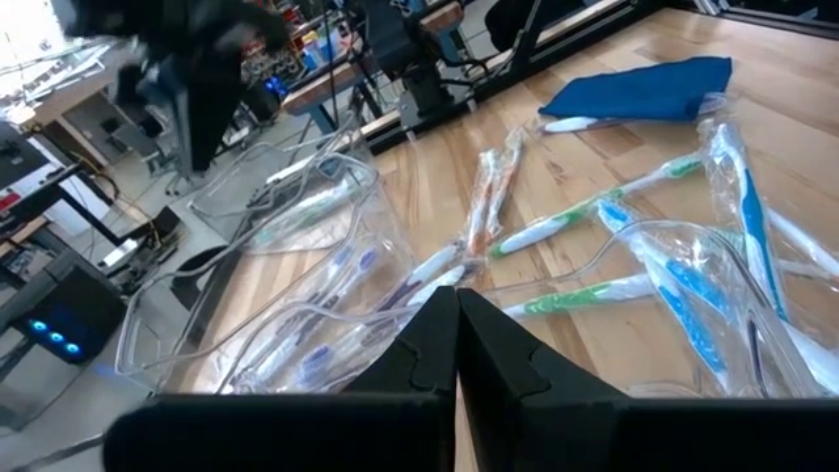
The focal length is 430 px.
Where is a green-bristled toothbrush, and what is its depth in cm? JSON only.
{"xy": [677, 168], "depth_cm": 34.9}
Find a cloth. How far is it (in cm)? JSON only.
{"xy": [657, 92], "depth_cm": 45.3}
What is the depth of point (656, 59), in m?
0.52
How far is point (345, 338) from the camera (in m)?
0.36
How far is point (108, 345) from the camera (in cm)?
310.8
